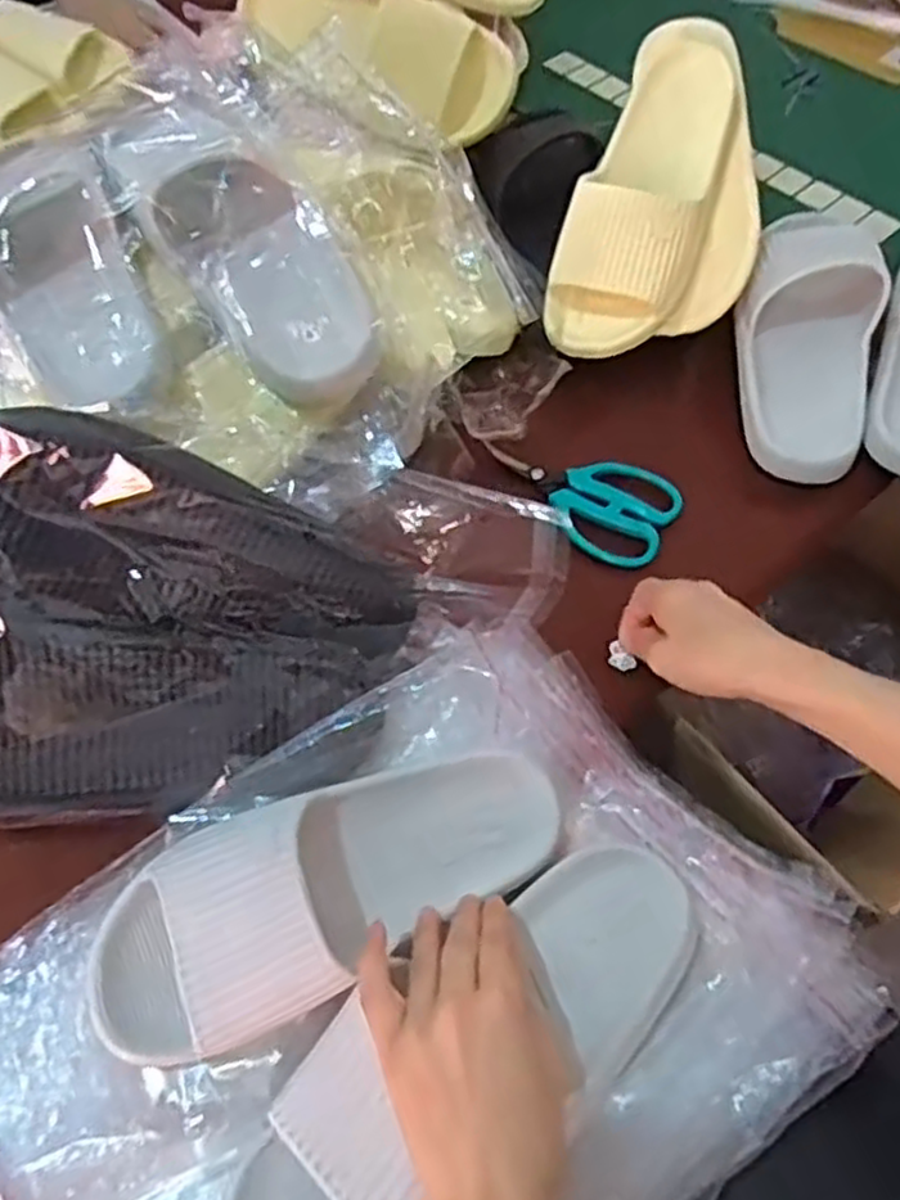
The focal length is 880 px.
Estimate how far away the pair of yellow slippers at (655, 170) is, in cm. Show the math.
Edge pixels: (709, 19), (595, 360)
Real size ~ 28.7 cm
Size in the image = sqrt((709 - 595)**2 + (360 - 19)**2) = 360 px
Distance from the camera = focal length * real size / size in the image = 880 * 28.7 / 360 = 70.2 cm
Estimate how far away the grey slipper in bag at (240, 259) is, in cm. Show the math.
Edge pixels: (133, 111), (356, 394)
Real size ~ 23.0 cm
Size in the image = sqrt((356 - 133)**2 + (394 - 111)**2) = 360 px
Distance from the camera = focal length * real size / size in the image = 880 * 23.0 / 360 = 56.2 cm
